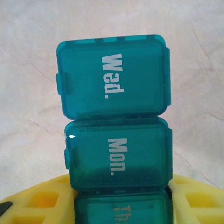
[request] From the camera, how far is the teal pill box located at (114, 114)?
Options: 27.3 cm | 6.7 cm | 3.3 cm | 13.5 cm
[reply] 6.7 cm
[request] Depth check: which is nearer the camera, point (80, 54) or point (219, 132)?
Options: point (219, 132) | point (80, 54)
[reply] point (80, 54)
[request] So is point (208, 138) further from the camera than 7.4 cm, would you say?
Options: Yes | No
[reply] Yes
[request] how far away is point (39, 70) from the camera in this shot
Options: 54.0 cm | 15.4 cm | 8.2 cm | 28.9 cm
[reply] 28.9 cm
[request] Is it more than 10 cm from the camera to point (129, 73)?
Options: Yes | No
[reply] No
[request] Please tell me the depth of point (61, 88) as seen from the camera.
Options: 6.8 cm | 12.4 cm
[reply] 6.8 cm
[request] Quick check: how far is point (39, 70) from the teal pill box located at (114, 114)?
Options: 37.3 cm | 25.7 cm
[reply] 25.7 cm
